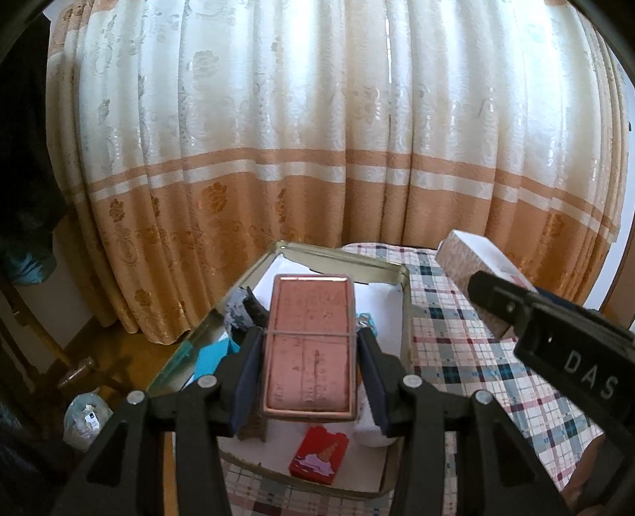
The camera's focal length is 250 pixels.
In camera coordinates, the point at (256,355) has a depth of 3.9 in.
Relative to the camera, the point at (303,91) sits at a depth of 18.4 in.
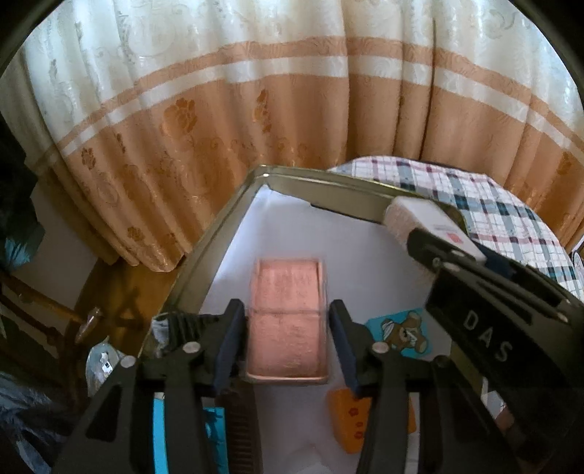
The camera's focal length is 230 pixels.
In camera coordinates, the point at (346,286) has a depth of 6.6 in.
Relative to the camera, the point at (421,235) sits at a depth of 4.4 in.
